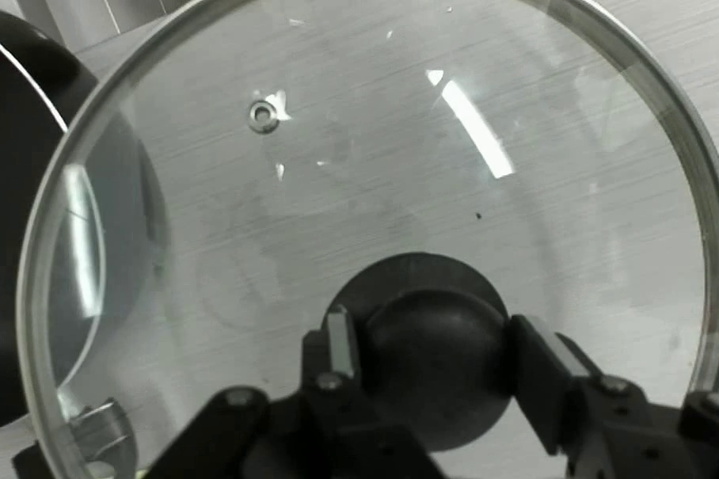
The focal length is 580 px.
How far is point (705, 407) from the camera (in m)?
0.117
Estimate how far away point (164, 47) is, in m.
0.193
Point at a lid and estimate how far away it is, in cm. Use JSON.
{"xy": [313, 137], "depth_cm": 20.8}
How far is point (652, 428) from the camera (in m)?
0.106
